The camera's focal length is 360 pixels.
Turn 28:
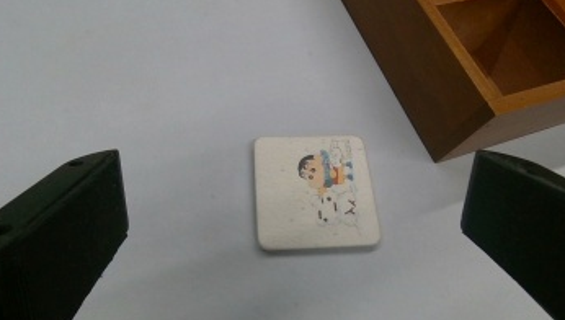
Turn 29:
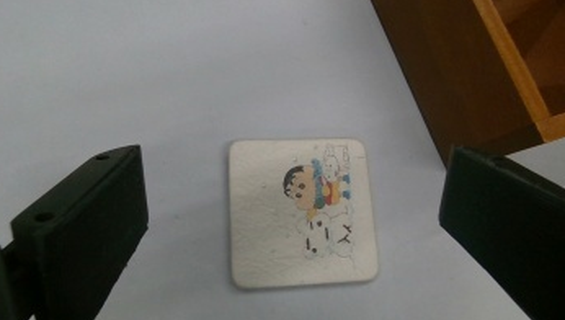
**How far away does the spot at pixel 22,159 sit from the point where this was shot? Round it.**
about 0.13 m

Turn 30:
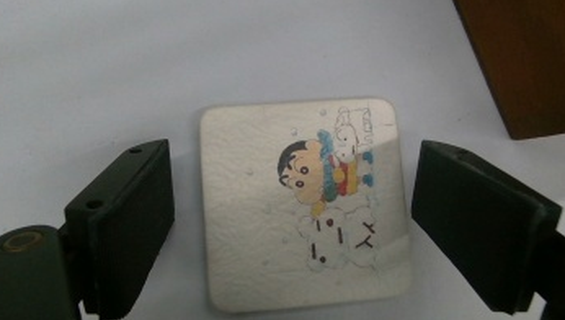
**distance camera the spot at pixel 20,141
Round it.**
about 0.10 m

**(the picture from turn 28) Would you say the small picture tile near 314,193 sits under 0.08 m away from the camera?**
no

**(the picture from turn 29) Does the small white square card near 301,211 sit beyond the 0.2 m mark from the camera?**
no

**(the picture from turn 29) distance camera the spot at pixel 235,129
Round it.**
about 0.15 m

